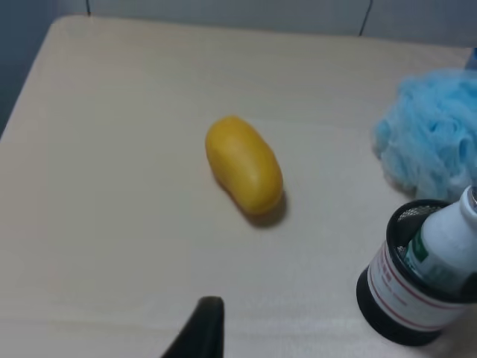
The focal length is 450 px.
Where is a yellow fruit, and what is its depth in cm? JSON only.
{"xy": [244, 165], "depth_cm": 42.5}
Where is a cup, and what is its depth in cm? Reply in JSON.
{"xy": [414, 288], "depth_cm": 32.5}
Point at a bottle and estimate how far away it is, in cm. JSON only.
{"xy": [446, 246], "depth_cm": 31.7}
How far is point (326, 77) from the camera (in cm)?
60.1
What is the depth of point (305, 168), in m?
0.499
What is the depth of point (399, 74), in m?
0.623
